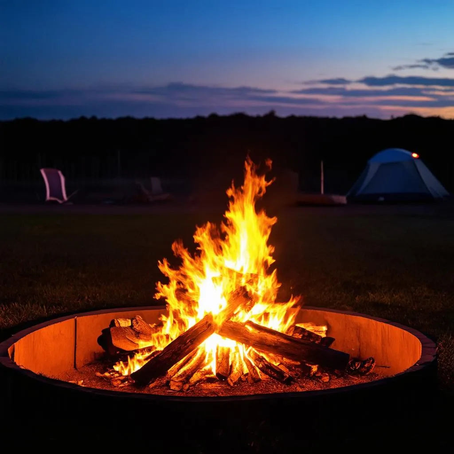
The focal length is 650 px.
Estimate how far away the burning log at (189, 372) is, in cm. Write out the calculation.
Edges: (203, 352), (173, 390)
True size ≈ 24.6 cm
Apparent size = sqrt((203 - 173)^2 + (390 - 352)^2) = 48 px
Distance = focal length * true size / apparent size = 650 * 24.6 / 48 = 333.1 cm
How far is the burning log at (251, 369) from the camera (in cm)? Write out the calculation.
Edges: (247, 355), (252, 383)
True size ≈ 14.5 cm
Apparent size = sqrt((252 - 247)^2 + (383 - 355)^2) = 28 px
Distance = focal length * true size / apparent size = 650 * 14.5 / 28 = 336.6 cm
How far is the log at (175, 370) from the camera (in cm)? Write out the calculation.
Edges: (148, 386), (197, 350)
True size ≈ 30.8 cm
Apparent size = sqrt((197 - 148)^2 + (386 - 350)^2) = 61 px
Distance = focal length * true size / apparent size = 650 * 30.8 / 61 = 328.2 cm
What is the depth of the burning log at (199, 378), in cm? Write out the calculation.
Edges: (190, 385), (208, 369)
True size ≈ 12.3 cm
Apparent size = sqrt((208 - 190)^2 + (385 - 369)^2) = 24 px
Distance = focal length * true size / apparent size = 650 * 12.3 / 24 = 333.1 cm
